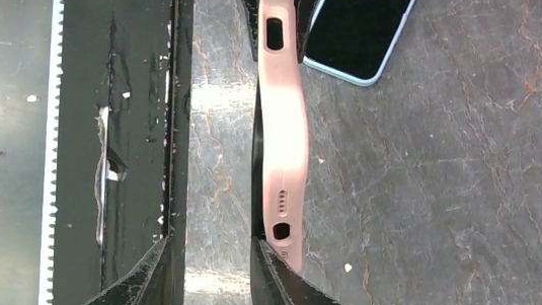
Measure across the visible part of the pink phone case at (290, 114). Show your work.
Physical span ≈ 1.2 cm
Endpoints: (262, 116), (306, 114)
Apparent span = √((306 − 262)² + (116 − 114)²) = 44 px
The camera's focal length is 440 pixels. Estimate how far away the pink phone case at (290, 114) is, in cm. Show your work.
Depth = focal length × physical span ÷ apparent span = 440 × 1.2 ÷ 44 = 12.0 cm
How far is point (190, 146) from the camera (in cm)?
42.0
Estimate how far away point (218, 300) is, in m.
0.410
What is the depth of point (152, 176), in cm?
42.5
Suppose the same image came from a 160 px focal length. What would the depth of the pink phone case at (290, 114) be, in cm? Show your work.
Depth = focal length × physical span ÷ apparent span = 160 × 1.2 ÷ 44 = 4.4 cm
